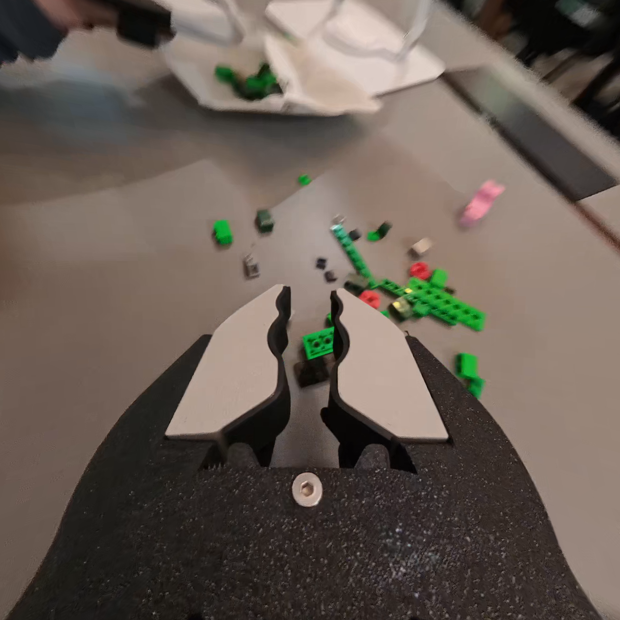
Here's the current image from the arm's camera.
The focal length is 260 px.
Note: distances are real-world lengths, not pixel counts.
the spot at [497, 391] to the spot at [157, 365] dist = 22.9 cm
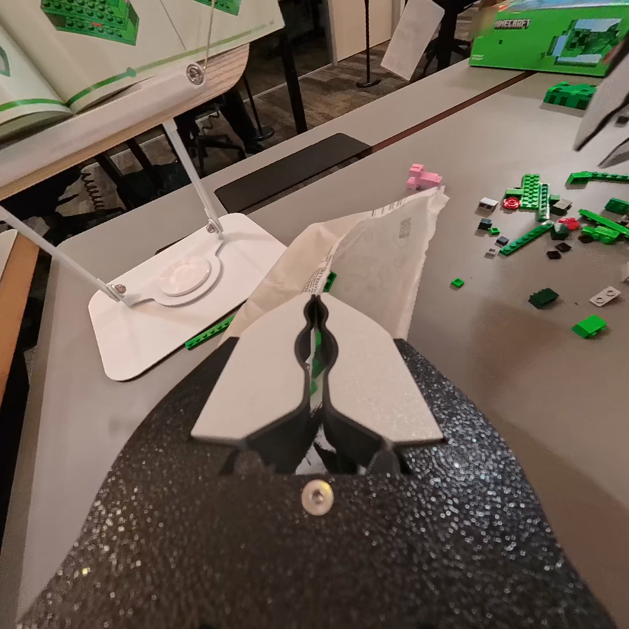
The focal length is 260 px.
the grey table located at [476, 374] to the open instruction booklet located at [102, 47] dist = 33.5 cm
